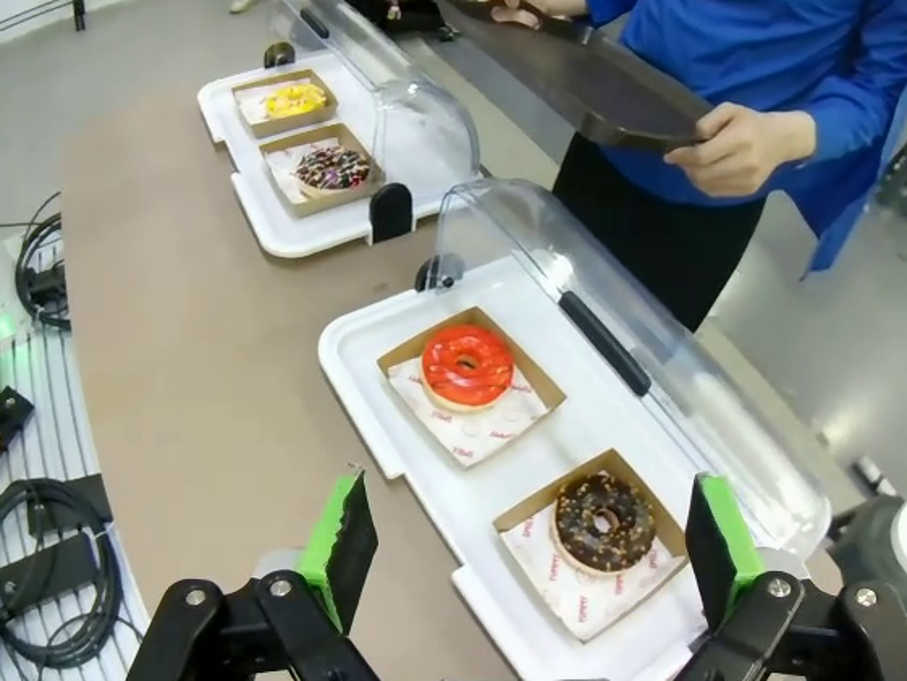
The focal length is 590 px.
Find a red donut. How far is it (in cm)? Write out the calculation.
Position in the image: (464, 363)
Edge pixels: (422, 367), (513, 367)
Size in the image = 513 - 422 = 91 px
Real size: about 8.8 cm
Distance = focal length * real size / size in the image = 590 * 8.8 / 91 = 57.1 cm
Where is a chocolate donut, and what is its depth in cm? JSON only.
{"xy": [602, 516], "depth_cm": 49.7}
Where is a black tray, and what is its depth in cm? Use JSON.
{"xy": [616, 97], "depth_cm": 62.6}
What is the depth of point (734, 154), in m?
0.482
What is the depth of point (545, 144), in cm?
249.2
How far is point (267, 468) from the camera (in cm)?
49.4
